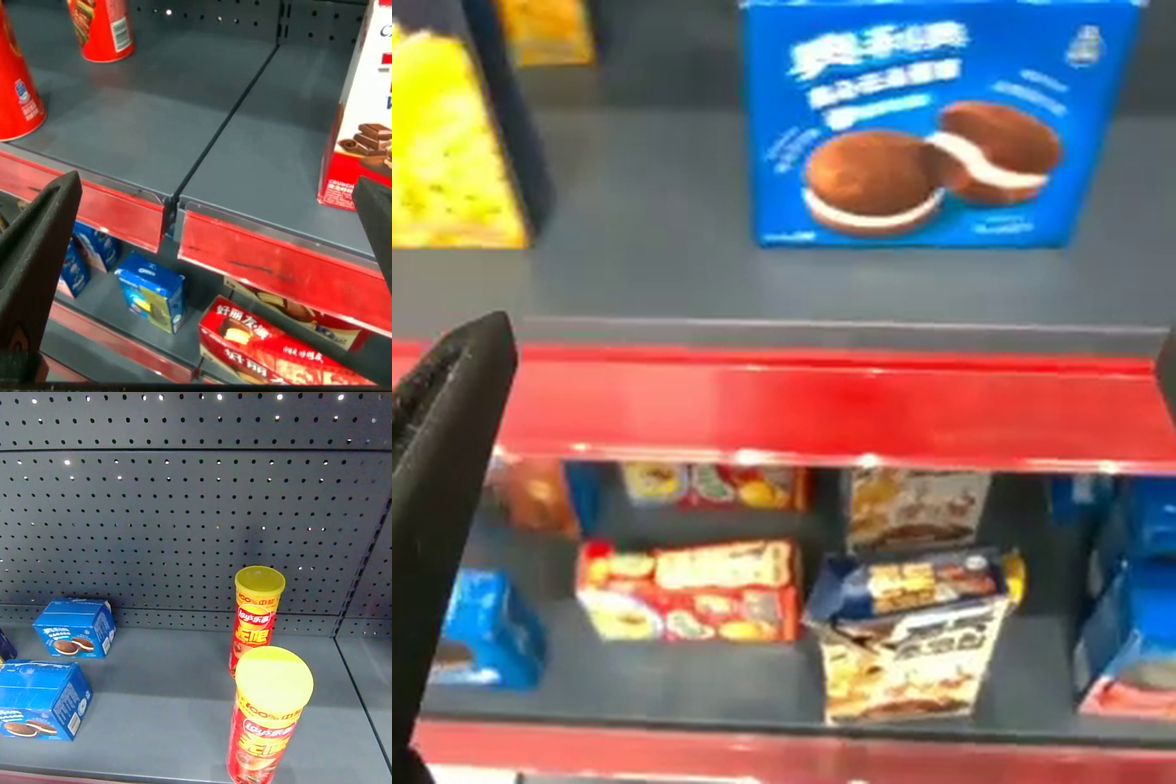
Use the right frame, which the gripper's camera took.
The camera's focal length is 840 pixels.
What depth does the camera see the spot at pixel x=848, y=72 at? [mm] 244 millimetres.
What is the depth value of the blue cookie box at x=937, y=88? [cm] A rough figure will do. 25 centimetres.
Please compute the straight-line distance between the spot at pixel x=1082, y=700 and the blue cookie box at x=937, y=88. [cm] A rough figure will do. 48 centimetres.
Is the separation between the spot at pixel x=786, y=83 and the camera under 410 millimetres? Yes.
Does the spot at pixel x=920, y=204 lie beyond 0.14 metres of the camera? Yes.
